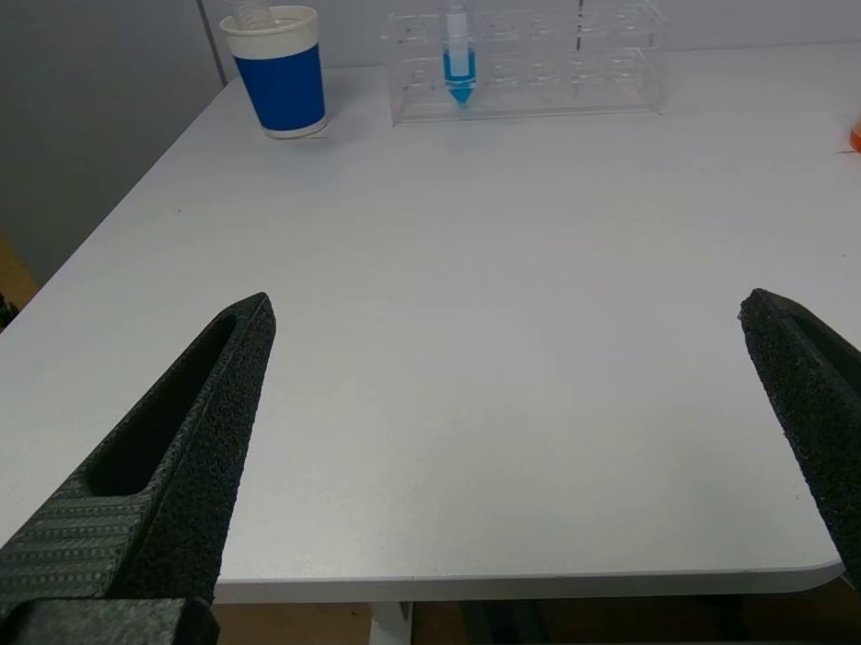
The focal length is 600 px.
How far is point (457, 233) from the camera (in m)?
0.391
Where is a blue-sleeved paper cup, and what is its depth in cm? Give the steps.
Location: (275, 51)
Edges: (243, 81), (319, 63)
Span in pixels = sqrt((319 - 243)^2 + (81 - 63)^2) = 78 px
Actual span: about 6.4 cm
Distance = focal length * actual span / span in pixels = 600 * 6.4 / 78 = 49.2 cm
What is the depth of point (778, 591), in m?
0.219
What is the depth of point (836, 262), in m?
0.346
